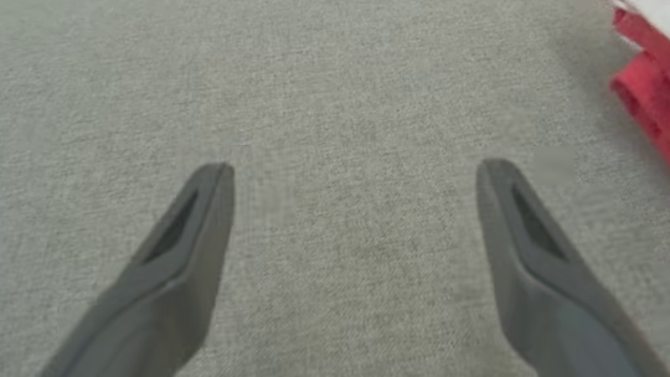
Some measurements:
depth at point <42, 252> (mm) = 189
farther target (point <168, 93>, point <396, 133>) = point <168, 93>
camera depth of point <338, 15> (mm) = 278
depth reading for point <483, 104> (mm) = 213
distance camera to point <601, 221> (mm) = 170
